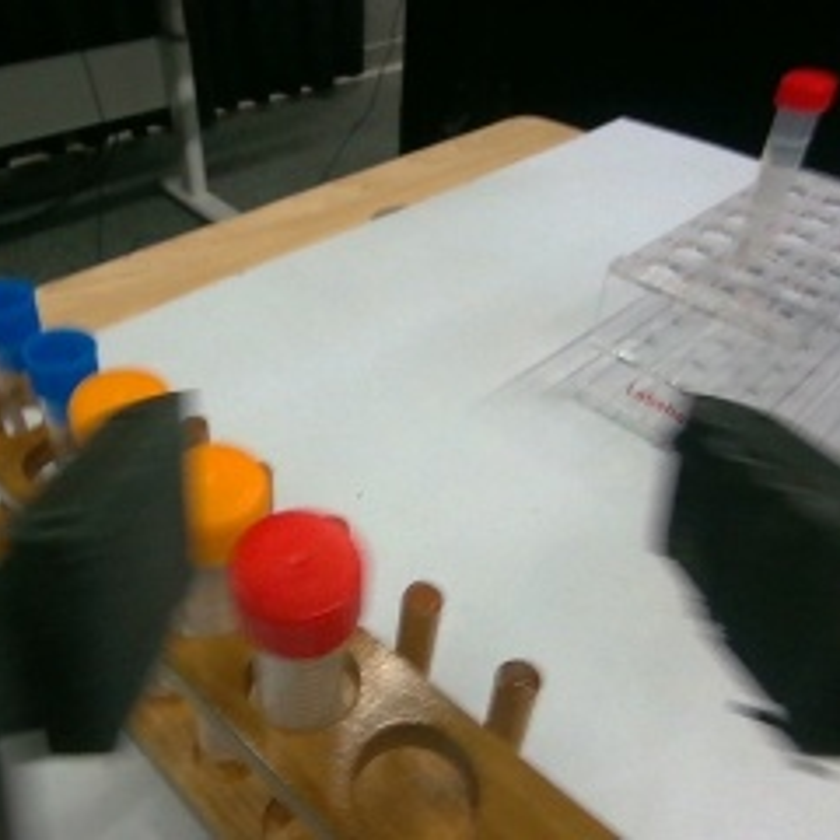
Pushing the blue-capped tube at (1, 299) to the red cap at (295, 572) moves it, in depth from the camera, closer
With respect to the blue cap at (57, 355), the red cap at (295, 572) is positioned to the right in the frame.
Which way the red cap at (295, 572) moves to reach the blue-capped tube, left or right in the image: left.
